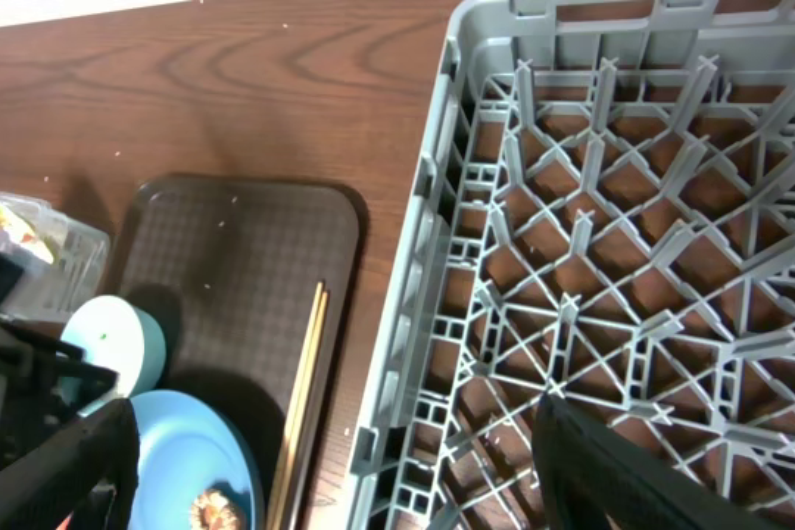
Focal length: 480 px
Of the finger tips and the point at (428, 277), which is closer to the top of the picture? The point at (428, 277) is closer to the top edge than the finger tips.
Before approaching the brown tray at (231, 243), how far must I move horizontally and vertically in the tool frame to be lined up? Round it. Shift 0.12 m to the left and 0.12 m down.
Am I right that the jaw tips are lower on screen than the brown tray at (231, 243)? Yes.
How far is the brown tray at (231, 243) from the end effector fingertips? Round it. Distance is 0.43 m.
